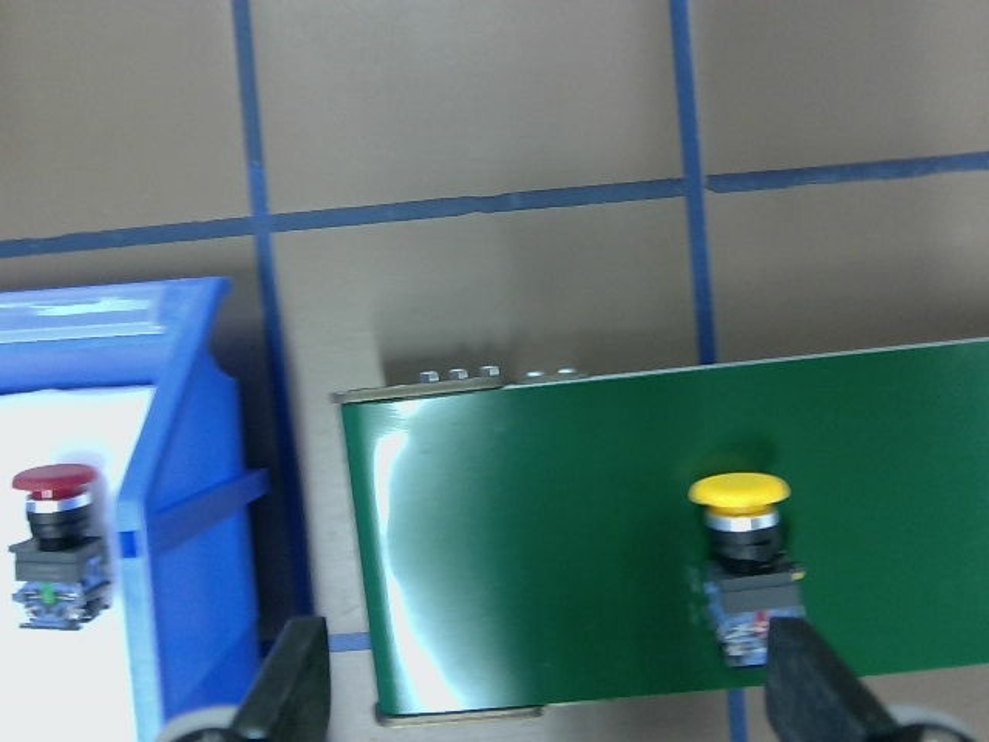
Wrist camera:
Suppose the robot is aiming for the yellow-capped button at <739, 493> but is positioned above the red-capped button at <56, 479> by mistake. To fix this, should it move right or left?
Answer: right
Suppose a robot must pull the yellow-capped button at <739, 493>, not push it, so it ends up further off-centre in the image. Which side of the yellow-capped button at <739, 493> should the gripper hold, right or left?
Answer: right
